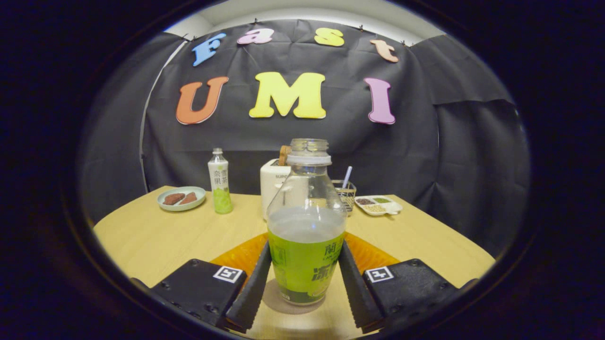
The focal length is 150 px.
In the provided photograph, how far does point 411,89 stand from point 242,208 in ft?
3.633

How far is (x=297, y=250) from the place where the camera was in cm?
9.2

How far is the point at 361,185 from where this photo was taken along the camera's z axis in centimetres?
70.0

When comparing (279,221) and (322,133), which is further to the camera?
(322,133)

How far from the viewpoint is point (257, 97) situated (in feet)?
1.916

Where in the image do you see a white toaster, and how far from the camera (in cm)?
(273, 182), 35.4 cm

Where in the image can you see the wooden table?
(156,236)

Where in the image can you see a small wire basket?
(347,192)

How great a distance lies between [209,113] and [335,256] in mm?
777

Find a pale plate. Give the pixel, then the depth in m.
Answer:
[182,199], 0.434 m

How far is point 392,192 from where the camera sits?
27.97 inches

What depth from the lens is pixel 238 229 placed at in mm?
343

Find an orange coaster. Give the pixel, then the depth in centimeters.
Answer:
(241, 255), 9.2 centimeters

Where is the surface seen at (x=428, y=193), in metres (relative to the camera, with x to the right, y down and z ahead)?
(0.760, 0.148, 0.709)

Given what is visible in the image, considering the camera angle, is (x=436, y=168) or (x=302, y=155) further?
(x=436, y=168)

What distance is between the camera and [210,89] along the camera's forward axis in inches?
20.83

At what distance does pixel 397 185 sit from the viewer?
2.306 feet

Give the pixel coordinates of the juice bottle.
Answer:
(306,226)

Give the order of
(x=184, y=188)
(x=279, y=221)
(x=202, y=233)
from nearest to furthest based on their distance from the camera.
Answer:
(x=279, y=221), (x=202, y=233), (x=184, y=188)

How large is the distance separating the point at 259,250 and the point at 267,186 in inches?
10.30

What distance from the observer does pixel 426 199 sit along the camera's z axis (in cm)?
71.7

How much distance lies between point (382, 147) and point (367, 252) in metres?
0.685

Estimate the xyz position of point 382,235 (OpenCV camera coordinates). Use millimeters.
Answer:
(195, 185, 328)
